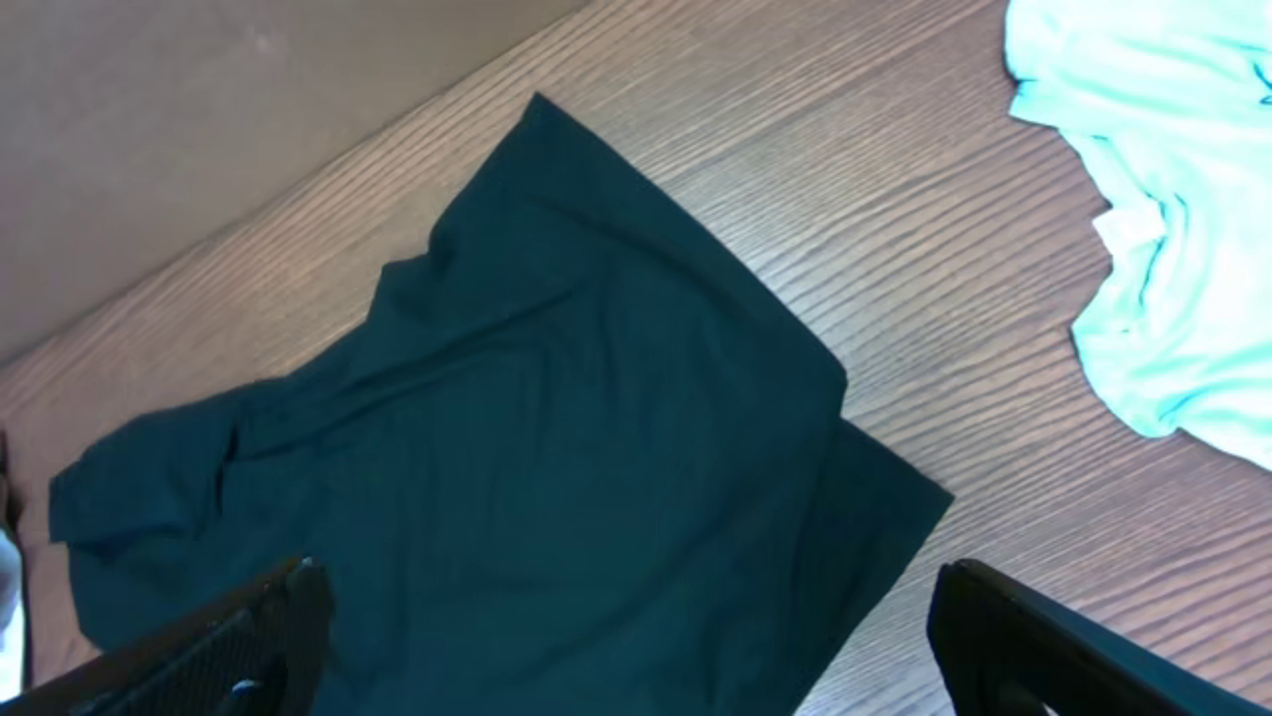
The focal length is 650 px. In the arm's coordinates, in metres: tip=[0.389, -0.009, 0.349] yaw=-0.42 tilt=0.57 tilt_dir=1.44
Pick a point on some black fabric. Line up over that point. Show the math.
Black fabric: pixel (577, 484)
Where the gripper would land: (723, 465)
Gap right in the picture ≈ -0.104 m
Gap up in the picture ≈ -0.016 m
Picture right, in the arm's axes = (cos(yaw), sin(yaw)) = (cos(-0.42), sin(-0.42)) = (0.913, -0.408)
Picture up, in the arm's axes = (-sin(yaw), cos(yaw)) = (0.408, 0.913)
Move = gap right * picture right + gap up * picture up = -0.104 * (0.913, -0.408) + (-0.016) * (0.408, 0.913) = (-0.101, 0.028) m
Target = tip + move = (0.389, -0.009) + (-0.101, 0.028) = (0.288, 0.019) m
Length of the move = sqrt((-0.101)^2 + 0.028^2) = 0.105 m
Lined up before moving (within 0.02 m)? 0.105 >= 0.02, so no
